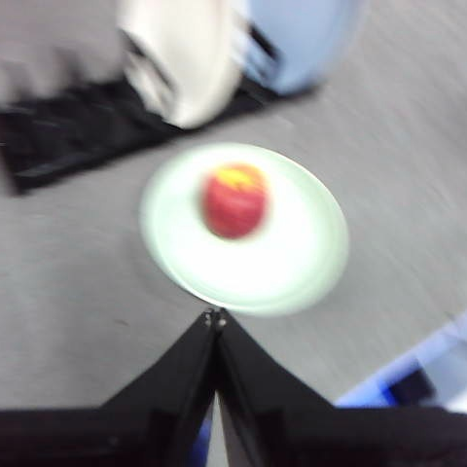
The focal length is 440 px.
(1) Out of the pale mint-green round plate at [273, 271] and the apple, which is the smaller object in actual size?
Solution: The apple.
(2) Down or up: in the picture, where is the apple compared with the pale mint-green round plate at [273, 271]?
Solution: Up.
